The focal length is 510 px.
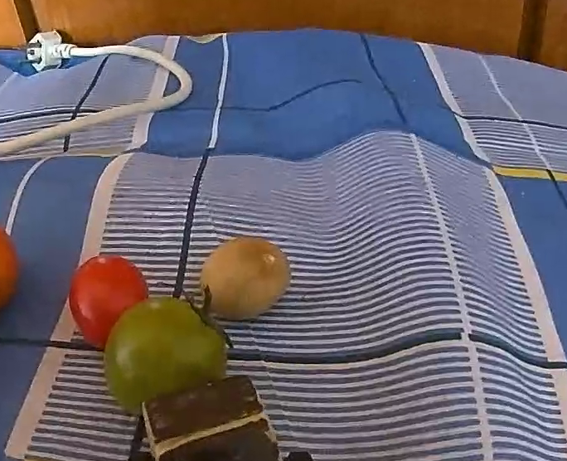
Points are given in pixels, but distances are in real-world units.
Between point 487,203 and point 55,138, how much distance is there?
20.4 cm

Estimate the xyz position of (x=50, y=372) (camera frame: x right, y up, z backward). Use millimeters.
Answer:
(-73, -43, -144)

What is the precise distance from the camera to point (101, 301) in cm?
14.3

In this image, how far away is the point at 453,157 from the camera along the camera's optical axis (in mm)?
223

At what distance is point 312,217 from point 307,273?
0.093 feet

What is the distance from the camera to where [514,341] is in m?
0.149

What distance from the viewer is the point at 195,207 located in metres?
0.196

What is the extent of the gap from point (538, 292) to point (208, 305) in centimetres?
11.6

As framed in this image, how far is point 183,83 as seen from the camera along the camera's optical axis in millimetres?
283

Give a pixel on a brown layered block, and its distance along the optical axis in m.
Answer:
(218, 457), 0.092 m

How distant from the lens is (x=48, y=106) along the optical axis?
0.269 meters

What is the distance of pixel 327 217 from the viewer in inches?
7.54

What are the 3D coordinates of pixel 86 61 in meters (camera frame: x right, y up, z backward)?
(-0.127, 0.119, -0.313)

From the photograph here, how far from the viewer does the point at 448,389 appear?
13.5 centimetres

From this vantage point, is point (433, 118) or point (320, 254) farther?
point (433, 118)

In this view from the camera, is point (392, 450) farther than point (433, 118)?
No

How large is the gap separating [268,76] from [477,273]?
0.174 m

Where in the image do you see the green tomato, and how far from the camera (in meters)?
[160, 353], 0.121 meters
